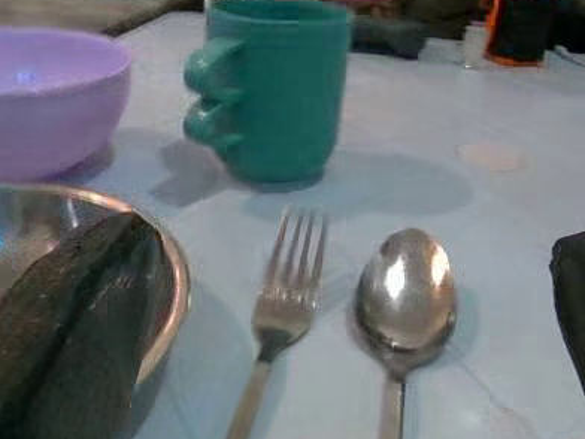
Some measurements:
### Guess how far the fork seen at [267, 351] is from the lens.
8.7 in.

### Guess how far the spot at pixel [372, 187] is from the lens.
13.7 in.

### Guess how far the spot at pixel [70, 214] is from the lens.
10.0 in.

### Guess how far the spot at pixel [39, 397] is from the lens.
2.4 in.

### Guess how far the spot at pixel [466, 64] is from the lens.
23.5 in.

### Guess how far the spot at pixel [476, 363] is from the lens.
8.8 in.

